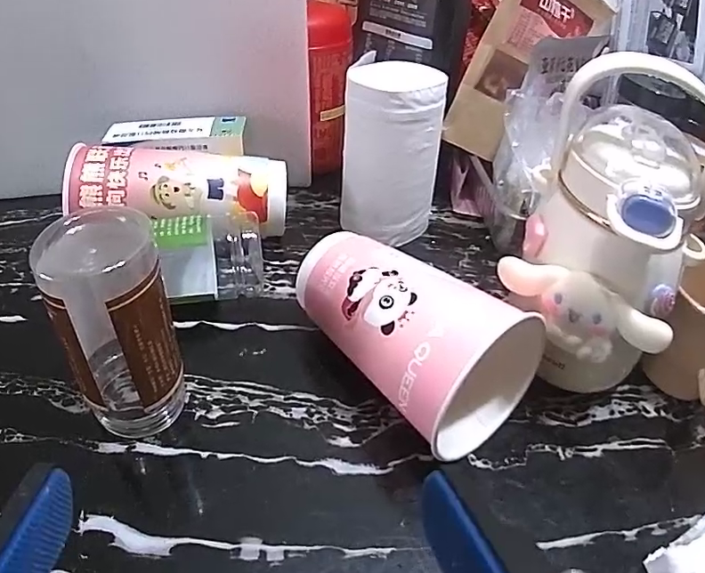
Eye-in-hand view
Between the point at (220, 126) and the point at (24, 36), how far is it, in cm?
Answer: 20.8 cm
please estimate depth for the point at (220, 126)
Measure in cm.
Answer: 43.3 cm
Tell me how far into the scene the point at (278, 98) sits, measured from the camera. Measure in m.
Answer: 0.443 m
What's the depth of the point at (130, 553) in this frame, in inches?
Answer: 9.1 in
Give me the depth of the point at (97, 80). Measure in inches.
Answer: 16.7 in
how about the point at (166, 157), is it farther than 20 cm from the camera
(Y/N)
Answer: Y
